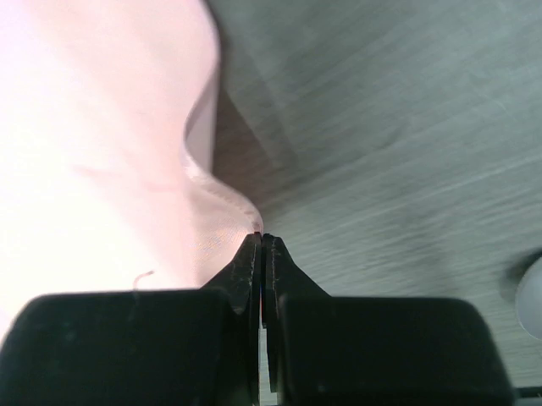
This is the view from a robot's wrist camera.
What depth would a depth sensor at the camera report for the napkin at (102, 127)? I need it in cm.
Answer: About 17.1 centimeters.
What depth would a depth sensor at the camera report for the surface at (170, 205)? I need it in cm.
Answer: About 18.9 centimeters.
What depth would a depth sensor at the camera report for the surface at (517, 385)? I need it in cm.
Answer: About 19.9 centimeters.
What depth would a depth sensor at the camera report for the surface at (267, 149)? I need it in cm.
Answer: About 15.5 centimeters.
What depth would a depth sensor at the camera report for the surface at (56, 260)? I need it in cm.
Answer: About 24.9 centimeters.
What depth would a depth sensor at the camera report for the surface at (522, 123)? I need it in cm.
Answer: About 12.3 centimeters.
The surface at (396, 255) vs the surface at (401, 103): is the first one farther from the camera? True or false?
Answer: True.
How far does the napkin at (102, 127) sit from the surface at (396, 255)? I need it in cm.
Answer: About 16.6 centimeters.
